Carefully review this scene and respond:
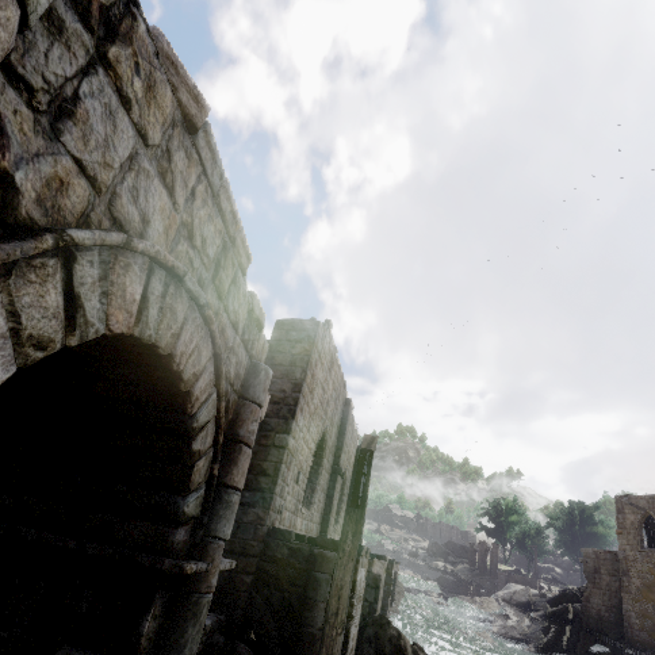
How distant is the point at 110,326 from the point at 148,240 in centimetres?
79

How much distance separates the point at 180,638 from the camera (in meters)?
5.14

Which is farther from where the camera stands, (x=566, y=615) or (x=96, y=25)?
(x=566, y=615)

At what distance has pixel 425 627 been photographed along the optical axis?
99.5ft

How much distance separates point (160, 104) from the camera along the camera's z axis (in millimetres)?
3443

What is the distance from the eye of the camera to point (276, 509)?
10576 mm

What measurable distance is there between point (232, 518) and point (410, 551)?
267 ft

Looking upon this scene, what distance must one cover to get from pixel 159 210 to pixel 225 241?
1435 millimetres

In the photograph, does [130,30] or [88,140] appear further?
[130,30]

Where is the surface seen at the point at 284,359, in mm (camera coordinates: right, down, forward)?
(-1122, 879, 11757)

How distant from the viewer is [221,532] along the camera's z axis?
576 centimetres

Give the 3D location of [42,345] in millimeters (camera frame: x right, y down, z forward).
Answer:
(-1643, 112, 2610)

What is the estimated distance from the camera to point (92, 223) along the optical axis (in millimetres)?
2928

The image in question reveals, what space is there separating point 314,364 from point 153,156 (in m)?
9.08

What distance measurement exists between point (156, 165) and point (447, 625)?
131ft

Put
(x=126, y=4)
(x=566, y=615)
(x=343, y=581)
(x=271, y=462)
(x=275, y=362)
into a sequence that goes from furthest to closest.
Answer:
1. (x=566, y=615)
2. (x=275, y=362)
3. (x=271, y=462)
4. (x=343, y=581)
5. (x=126, y=4)

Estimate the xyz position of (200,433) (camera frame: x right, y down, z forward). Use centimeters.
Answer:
(-148, 126, 516)

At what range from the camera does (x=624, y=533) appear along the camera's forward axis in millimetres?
35700

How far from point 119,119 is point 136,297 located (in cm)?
123

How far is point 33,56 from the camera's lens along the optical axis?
233cm

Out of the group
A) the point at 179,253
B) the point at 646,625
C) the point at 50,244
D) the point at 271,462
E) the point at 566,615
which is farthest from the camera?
the point at 566,615

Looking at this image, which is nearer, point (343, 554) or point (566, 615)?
point (343, 554)

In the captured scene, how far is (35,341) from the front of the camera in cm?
256
